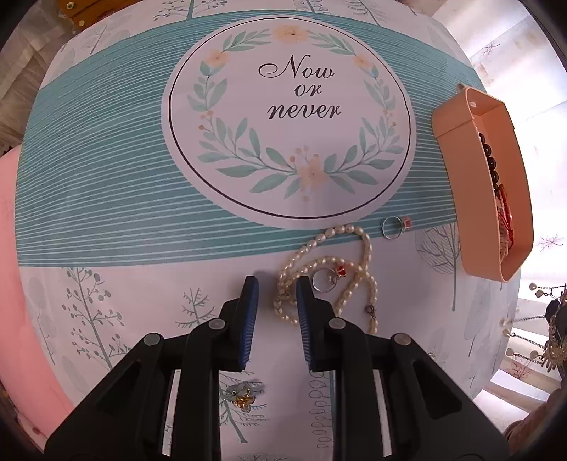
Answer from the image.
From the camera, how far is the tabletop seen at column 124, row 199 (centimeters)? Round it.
12 cm

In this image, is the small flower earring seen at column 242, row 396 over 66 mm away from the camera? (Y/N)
Y

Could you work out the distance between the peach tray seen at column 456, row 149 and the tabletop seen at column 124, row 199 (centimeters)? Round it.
26 cm

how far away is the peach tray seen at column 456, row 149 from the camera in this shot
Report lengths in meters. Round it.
0.13 m

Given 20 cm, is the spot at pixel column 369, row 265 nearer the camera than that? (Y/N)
Y

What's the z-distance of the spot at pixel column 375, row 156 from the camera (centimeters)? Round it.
14 cm

